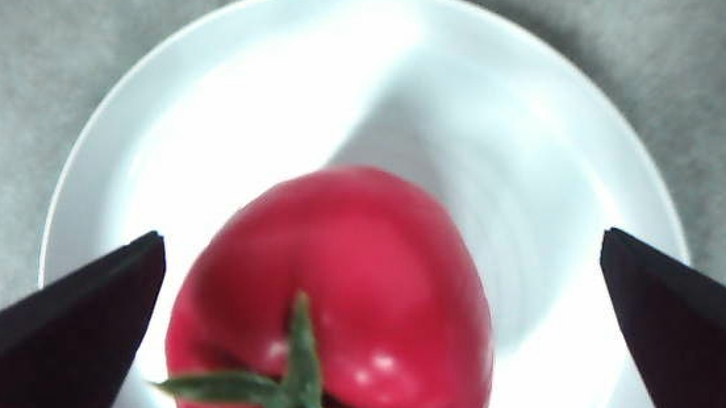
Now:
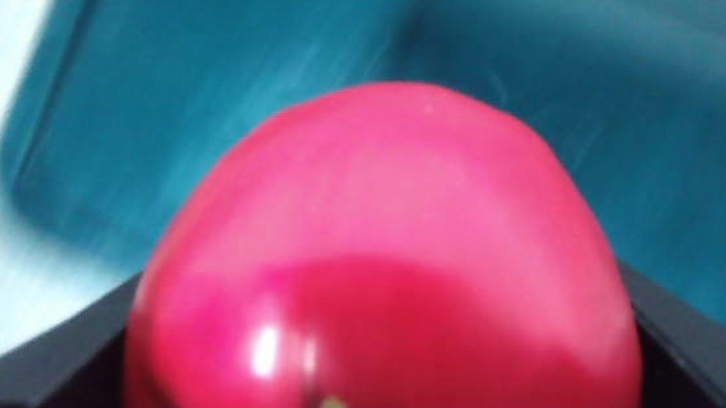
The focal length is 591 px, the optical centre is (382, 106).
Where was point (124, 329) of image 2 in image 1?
on the gripper
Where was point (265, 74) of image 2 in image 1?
out of view
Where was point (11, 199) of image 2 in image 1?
out of view
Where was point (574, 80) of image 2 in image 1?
out of view
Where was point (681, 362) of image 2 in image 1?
on the gripper
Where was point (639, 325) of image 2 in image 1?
on the gripper
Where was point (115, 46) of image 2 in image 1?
out of view
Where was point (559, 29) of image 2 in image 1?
out of view
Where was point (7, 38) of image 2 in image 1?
out of view
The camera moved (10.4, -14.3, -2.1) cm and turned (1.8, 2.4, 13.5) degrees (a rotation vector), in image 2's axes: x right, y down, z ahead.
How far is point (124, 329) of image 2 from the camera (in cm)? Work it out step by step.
Match in image 1: it moves with the camera, so can't triangulate
Estimated depth ≈ 8.2 cm
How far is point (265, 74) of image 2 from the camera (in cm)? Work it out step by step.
Match in image 1: out of view, so can't triangulate
Estimated depth ≈ 19.1 cm
